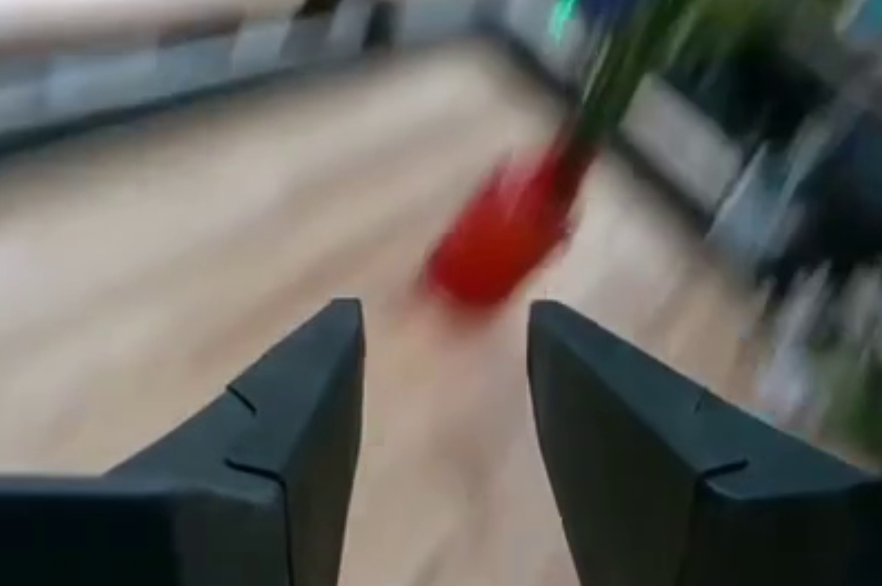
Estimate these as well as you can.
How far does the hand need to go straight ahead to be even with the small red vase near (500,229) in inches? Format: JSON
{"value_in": 11.0}
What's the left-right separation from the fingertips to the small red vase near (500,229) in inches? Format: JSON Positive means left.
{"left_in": -2.0}
